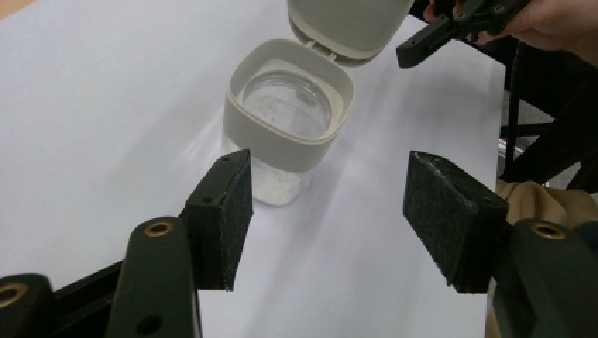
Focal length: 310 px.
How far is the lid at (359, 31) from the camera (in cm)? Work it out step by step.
Actual size: about 6.8 cm
Edge pixels: (295, 31), (395, 31)
Size in pixels = 395 - 295 = 100 px
Distance = focal length * actual size / size in pixels = 310 * 6.8 / 100 = 21.1 cm
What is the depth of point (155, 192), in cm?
24.0
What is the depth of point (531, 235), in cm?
6.5
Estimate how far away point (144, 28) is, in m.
0.312
